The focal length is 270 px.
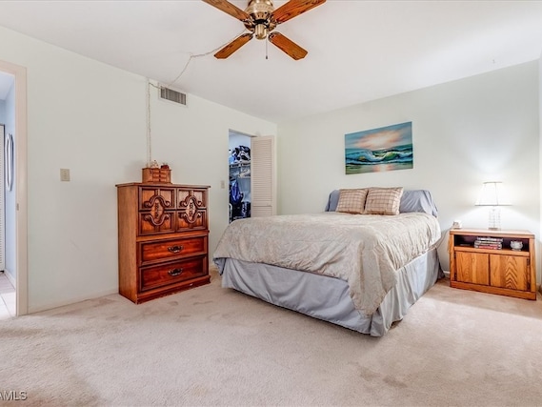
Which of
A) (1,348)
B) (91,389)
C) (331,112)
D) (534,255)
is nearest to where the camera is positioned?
(91,389)

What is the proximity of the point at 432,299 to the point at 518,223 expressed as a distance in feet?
4.55

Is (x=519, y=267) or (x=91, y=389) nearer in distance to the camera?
(x=91, y=389)

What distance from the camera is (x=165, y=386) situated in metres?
1.41

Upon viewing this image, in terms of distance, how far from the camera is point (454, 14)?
216 cm

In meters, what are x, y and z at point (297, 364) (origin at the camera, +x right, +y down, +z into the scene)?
(0.15, 0.94, 1.60)

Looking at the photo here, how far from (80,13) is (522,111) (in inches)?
170

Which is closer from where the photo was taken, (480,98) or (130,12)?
(130,12)

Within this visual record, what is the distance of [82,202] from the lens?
2.67m

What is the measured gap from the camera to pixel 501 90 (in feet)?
10.2

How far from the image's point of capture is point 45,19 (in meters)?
2.14

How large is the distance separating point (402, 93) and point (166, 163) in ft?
10.7

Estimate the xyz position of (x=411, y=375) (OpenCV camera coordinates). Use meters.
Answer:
(0.77, 0.93, 1.50)

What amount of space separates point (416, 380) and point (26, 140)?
337cm

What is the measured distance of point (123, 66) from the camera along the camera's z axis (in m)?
2.90

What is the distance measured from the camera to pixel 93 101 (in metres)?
2.76

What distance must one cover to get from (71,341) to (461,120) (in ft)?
14.5

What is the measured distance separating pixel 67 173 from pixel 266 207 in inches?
107

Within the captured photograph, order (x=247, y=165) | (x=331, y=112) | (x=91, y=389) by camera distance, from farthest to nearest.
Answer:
(x=247, y=165)
(x=331, y=112)
(x=91, y=389)

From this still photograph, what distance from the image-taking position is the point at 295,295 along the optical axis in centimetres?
229

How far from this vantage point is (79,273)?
2638 mm

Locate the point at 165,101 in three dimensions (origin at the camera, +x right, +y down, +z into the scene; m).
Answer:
(-1.32, -1.27, 3.37)

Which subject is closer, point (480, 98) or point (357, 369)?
point (357, 369)
